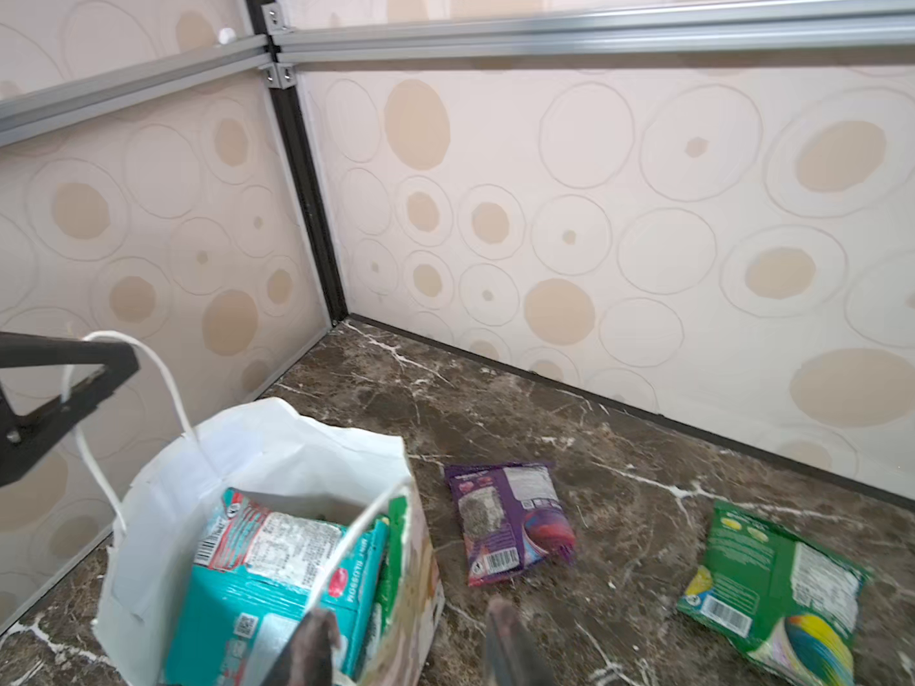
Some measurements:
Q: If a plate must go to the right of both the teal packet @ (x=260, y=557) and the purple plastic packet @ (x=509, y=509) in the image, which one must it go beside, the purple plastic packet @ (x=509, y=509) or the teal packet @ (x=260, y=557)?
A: the purple plastic packet
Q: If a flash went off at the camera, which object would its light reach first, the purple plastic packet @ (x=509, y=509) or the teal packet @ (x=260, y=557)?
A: the teal packet
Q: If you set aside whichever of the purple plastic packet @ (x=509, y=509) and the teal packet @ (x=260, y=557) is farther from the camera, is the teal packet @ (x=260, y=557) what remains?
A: yes
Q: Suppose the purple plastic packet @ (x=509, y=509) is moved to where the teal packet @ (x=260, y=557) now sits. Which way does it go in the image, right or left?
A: left
